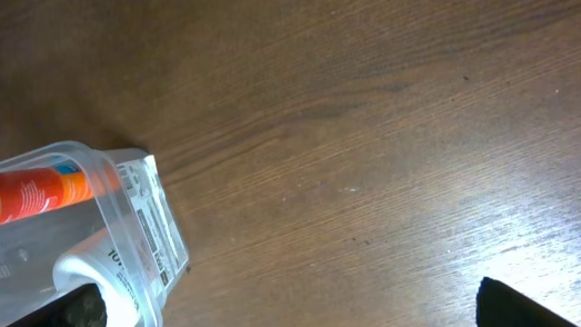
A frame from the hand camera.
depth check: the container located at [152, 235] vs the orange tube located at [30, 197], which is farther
The container
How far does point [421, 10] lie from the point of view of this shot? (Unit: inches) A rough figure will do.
11 inches
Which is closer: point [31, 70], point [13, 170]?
Point [13, 170]
